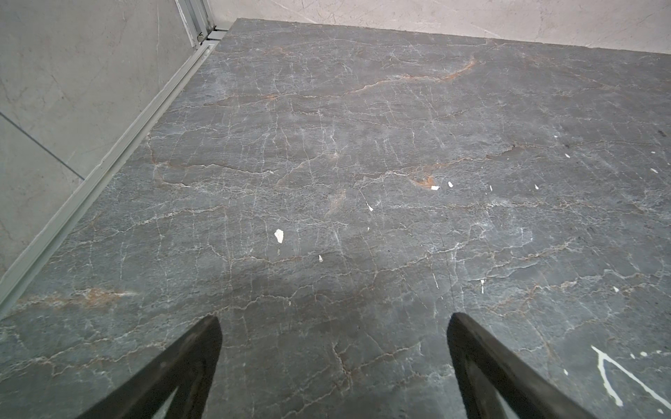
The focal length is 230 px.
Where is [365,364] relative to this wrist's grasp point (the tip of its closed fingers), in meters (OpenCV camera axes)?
(0.018, 0.034, 0.037)

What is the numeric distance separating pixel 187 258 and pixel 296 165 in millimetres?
104

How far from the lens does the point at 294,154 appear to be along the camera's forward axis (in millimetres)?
213

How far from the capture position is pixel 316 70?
0.290 metres

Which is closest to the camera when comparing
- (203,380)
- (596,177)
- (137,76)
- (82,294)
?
(203,380)

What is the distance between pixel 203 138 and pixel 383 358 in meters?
0.224

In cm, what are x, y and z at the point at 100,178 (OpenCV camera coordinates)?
(-23.5, -2.0, 23.4)

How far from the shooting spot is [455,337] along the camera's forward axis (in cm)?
9.3

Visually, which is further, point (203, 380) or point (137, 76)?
point (137, 76)

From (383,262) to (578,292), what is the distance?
0.415 ft

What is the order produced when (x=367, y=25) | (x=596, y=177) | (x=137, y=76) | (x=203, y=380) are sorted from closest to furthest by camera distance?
(x=203, y=380) → (x=596, y=177) → (x=137, y=76) → (x=367, y=25)

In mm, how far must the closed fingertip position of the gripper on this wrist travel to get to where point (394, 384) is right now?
62

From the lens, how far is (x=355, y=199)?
7.39 inches

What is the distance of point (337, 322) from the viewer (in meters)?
0.141

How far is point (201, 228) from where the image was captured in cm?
17.4

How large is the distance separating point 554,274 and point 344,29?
37.1cm

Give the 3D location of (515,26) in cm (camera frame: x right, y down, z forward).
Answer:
(26.4, -23.7, 34.2)

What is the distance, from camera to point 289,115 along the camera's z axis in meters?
0.242

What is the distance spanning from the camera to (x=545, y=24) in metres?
0.339

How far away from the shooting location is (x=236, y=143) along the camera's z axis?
220 millimetres

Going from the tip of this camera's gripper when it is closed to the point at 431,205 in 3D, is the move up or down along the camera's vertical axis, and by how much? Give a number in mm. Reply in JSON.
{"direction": "up", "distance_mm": 48}

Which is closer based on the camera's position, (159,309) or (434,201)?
(159,309)

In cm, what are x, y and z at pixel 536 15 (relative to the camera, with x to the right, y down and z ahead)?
(28.7, -24.6, 33.3)

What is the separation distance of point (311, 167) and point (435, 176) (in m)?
0.107

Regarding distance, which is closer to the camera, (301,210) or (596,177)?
(301,210)

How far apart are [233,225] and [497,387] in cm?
16.6

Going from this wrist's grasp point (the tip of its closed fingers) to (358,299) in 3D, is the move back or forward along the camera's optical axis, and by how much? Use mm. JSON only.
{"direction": "forward", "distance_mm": 55}
